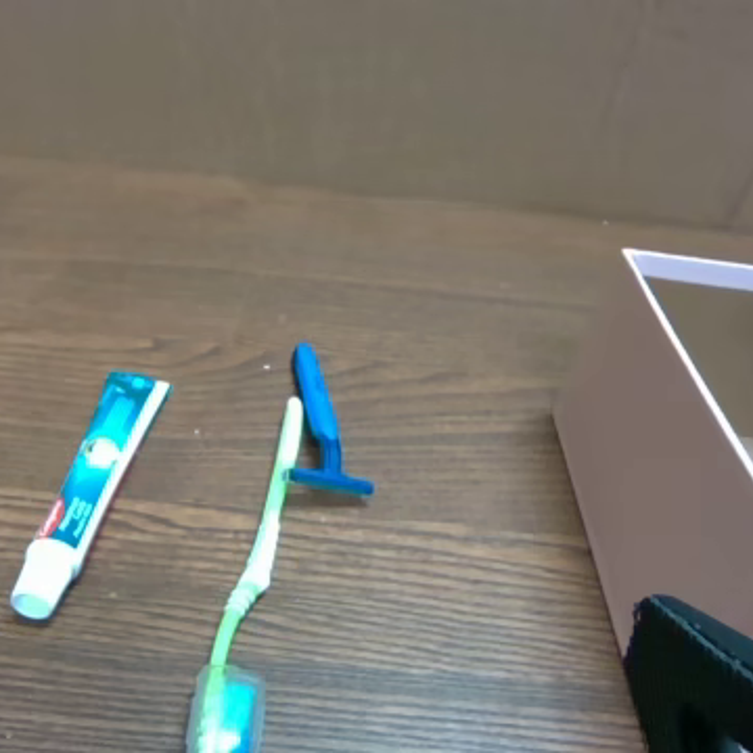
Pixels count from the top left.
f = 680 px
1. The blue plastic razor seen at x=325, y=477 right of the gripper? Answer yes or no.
Yes.
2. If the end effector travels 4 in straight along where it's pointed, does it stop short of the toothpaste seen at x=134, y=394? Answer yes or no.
Yes.
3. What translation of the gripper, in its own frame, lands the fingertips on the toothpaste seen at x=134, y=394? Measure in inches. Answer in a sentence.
The gripper should go 3.3 in to the left, 3.4 in down and 9.2 in forward.
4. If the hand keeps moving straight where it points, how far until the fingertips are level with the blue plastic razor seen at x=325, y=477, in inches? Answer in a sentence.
For the fingertips to be even with the blue plastic razor seen at x=325, y=477, the arm must advance 7.5 in.
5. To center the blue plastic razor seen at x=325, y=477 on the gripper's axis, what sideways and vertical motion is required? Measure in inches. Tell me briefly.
Go 0.4 in to the right and 4.2 in down.
